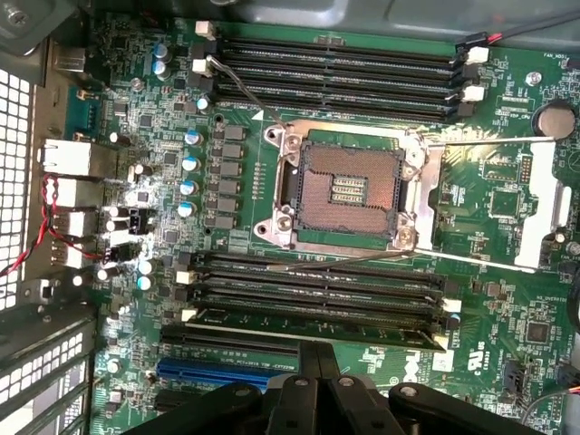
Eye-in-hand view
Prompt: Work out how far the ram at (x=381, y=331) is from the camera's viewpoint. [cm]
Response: Approximately 19.9 cm.

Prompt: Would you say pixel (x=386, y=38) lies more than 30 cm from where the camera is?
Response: No

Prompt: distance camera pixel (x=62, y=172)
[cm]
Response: Around 18.3 cm.

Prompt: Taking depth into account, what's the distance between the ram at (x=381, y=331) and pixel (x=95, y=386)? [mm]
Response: Best guess: 177 mm.

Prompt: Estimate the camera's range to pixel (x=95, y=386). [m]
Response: Maybe 0.218 m.

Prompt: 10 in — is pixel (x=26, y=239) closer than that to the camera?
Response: Yes

